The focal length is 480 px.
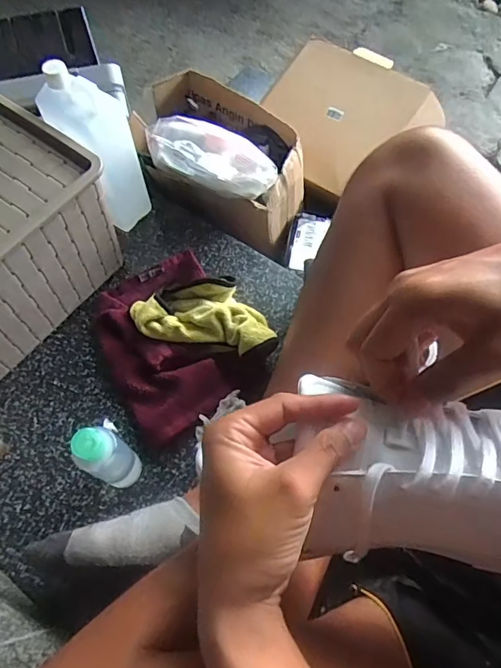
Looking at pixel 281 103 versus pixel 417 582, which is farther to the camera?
pixel 281 103

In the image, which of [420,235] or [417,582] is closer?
[417,582]

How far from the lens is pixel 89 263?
0.620 meters

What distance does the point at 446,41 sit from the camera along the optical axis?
4.419 feet

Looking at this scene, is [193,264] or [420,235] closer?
[420,235]

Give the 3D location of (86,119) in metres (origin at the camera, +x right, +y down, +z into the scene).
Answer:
(-0.194, -0.254, 0.563)

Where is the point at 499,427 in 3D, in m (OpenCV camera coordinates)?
(0.152, 0.057, 0.291)

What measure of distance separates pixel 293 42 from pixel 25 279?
115.3cm

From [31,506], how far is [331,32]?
1.479 metres

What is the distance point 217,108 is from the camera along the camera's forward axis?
0.845m

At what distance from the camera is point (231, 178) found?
0.643 m

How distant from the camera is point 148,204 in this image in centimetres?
71.8

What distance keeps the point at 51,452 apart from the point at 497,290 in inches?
20.21

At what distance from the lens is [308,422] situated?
0.284m

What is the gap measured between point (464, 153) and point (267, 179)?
252mm

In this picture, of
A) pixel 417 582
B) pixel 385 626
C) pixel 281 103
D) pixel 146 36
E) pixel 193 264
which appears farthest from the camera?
pixel 146 36

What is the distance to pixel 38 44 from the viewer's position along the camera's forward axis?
0.707 meters

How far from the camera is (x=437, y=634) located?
0.346 metres

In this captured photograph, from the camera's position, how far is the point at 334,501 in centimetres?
28.3

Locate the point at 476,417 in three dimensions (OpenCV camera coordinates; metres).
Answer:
(0.142, 0.052, 0.300)

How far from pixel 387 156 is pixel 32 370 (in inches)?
19.59

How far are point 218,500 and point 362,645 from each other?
173mm

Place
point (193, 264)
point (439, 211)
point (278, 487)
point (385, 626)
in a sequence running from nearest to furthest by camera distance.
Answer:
point (278, 487), point (385, 626), point (439, 211), point (193, 264)
